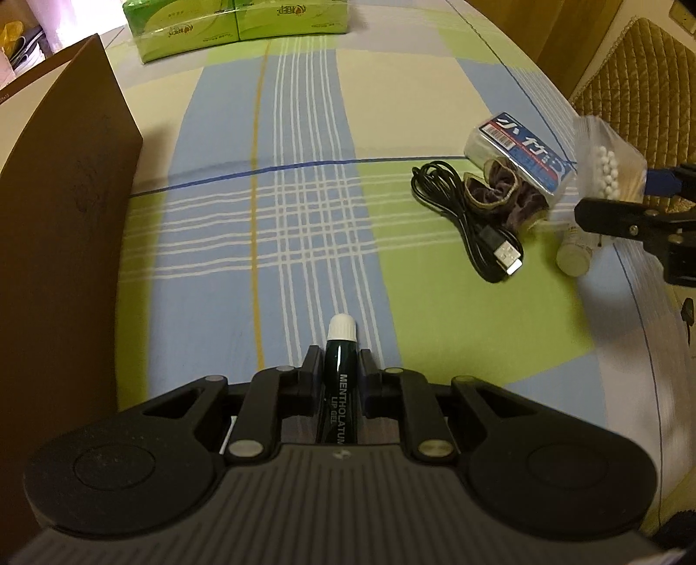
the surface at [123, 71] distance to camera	28 cm
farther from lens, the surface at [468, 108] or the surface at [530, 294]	The surface at [468, 108]
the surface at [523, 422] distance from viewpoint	6 cm
